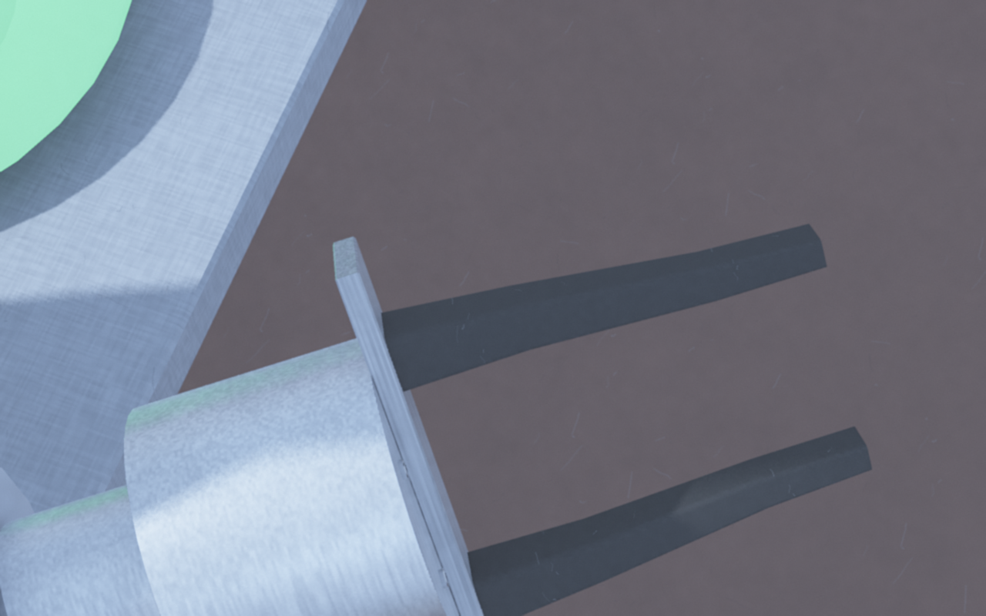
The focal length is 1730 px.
I need the actual distance from the spot at (394, 490) to the spot at (126, 113), not the on-screen one. Use inches. Format: JSON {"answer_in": 12.0}
Estimate the distance from the camera to the spot at (449, 312). Use inches. Format: JSON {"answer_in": 16.8}
From this vantage point, how far off is the spot at (292, 523)? Use inches. Format: JSON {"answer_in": 16.1}
Out of the spot at (68, 497) and the spot at (394, 490), which one is the farther away? Format: JSON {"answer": "spot at (68, 497)"}
From the camera's viewpoint, is the spot at (126, 113) closer in than the spot at (809, 435)? Format: JSON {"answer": true}
